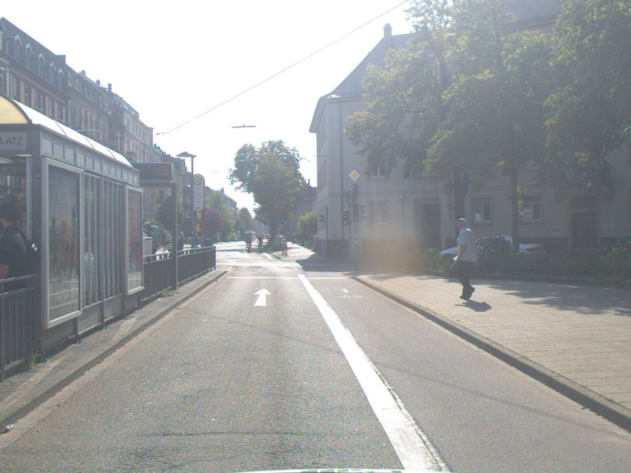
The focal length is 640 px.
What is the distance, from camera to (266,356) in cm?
816

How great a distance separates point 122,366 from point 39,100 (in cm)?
6053

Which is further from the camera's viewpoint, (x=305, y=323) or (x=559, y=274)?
(x=559, y=274)

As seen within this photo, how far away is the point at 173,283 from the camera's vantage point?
54.2 feet

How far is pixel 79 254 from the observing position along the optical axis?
835 cm

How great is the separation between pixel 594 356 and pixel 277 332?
4.73m

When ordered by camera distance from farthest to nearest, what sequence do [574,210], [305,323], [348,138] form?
[348,138]
[574,210]
[305,323]

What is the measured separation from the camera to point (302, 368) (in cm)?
751

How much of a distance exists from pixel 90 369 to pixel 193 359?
1281 mm

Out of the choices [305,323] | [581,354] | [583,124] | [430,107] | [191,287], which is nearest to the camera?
[581,354]

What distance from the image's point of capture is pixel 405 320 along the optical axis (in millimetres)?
11725

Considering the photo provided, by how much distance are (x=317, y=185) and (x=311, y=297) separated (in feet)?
128

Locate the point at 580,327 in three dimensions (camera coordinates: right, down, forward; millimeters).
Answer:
(4028, 1319, 9673)

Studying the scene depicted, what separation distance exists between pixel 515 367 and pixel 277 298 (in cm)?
890

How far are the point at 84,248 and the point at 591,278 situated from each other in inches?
479

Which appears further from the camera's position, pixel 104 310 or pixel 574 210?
pixel 574 210

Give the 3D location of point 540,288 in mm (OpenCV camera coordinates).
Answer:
(5479, 1200, 15470)

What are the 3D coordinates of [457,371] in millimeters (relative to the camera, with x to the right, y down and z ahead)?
(1644, 1490, 7389)

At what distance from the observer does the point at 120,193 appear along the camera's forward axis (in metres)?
10.9

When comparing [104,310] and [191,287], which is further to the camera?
[191,287]

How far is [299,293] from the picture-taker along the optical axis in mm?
17838

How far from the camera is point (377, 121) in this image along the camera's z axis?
3694 centimetres

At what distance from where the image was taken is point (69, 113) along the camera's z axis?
6913 cm
